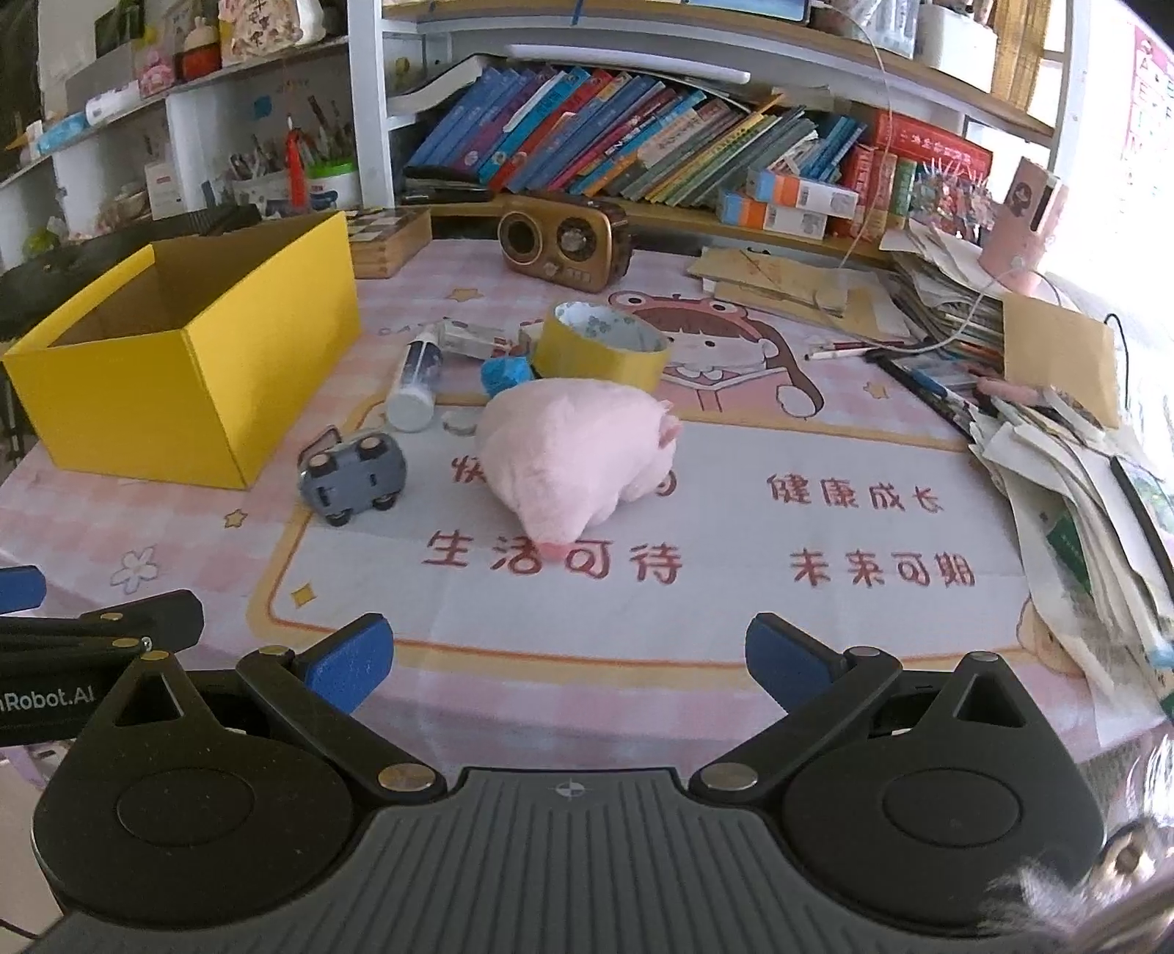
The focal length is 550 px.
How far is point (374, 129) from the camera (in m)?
0.546
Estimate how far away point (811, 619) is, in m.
0.251
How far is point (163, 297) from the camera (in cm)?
41.5
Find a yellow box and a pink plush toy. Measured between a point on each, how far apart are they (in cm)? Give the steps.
Yellow box: at (181, 365), depth ≈ 23.8 cm
Pink plush toy: at (564, 448), depth ≈ 24.5 cm
Gap in the image plane ≈ 21.2 cm
Depth gap = 24.5 - 23.8 = 0.7 cm
Straight-line distance = √(gap in the image plane² + depth gap²) = √(21.2² + 0.7²) = 21.2 cm
